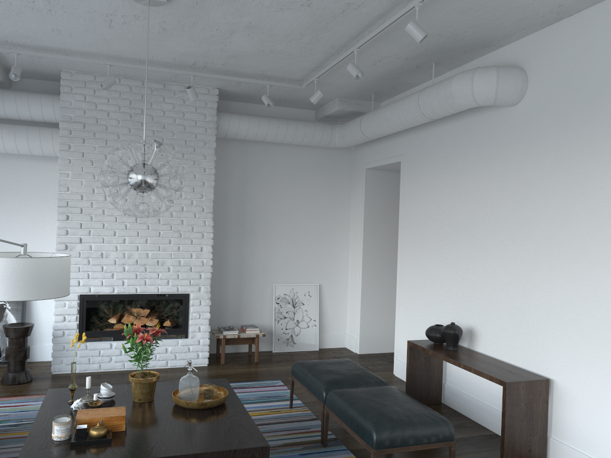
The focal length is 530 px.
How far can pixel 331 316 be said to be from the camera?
7.26 metres

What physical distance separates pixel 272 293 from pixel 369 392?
3.31 meters

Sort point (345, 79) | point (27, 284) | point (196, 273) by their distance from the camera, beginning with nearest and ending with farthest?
point (27, 284) < point (345, 79) < point (196, 273)

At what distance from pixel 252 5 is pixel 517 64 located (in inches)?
85.4

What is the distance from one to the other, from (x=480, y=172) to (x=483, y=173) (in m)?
0.04

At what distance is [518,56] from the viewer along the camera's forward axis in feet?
14.0

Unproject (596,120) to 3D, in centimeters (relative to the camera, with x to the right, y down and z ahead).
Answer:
(195, -73, 355)

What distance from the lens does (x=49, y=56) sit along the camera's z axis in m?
4.90

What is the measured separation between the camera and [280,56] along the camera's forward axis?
4904 mm

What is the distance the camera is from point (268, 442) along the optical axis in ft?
13.2

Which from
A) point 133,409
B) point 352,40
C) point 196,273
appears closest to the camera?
point 133,409

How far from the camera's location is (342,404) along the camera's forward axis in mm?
3692

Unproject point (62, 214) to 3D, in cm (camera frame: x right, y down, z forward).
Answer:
(-257, -15, 558)

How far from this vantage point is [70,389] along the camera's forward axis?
3564mm

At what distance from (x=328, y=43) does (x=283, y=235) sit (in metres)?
3.05

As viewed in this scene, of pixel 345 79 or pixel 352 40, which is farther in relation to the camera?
pixel 345 79

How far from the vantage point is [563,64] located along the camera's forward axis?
3832 millimetres

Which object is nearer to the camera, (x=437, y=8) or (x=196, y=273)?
(x=437, y=8)

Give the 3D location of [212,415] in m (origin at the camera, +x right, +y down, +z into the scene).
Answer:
(-0.61, 1.21, 3.45)

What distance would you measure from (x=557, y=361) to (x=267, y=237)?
13.1ft

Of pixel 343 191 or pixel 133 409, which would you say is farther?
pixel 343 191

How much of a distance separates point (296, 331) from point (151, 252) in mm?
2233

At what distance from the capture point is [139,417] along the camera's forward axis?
3.37m
